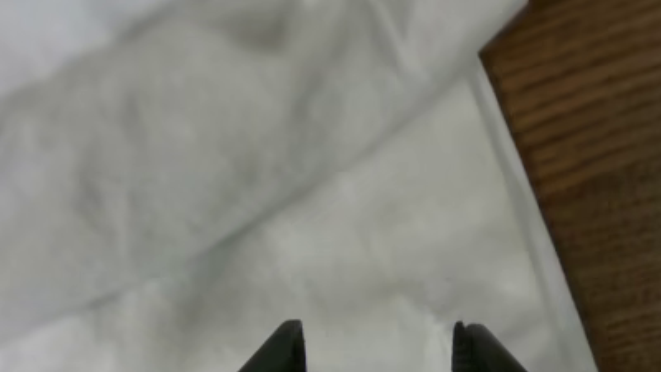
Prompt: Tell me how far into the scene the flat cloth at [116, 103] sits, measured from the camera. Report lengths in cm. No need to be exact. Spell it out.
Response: thirteen centimetres

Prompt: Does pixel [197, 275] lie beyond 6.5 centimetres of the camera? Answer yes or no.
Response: yes

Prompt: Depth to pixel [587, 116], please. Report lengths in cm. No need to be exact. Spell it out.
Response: ten centimetres

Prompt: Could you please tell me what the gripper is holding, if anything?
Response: Nothing; its fingers are apart.

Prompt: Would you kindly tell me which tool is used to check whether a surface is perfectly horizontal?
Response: A spirit level

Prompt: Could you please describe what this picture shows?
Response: A close, slightly blurry view shows pale, whitish-grey fabric with a fold across it on a dark brown wood-grained surface, with two black gripper tips at the bottom edge.

